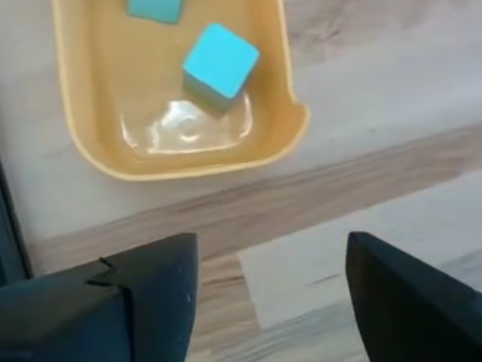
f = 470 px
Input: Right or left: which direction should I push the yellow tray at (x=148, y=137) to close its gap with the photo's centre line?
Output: right
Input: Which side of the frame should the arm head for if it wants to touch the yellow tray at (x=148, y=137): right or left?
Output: left
